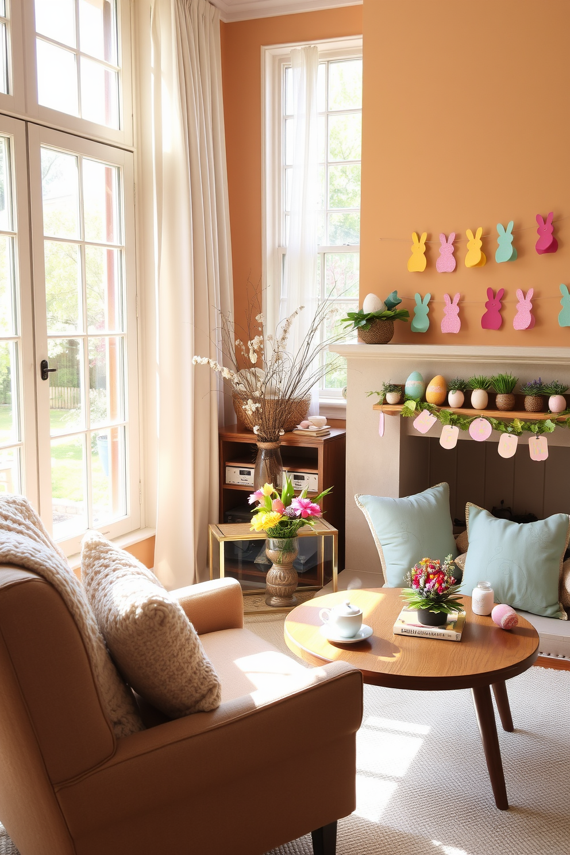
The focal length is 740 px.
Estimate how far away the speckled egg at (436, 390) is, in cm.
333.8
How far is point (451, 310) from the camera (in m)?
3.383
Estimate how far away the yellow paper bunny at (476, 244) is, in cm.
328.7
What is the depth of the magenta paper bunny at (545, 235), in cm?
315.4
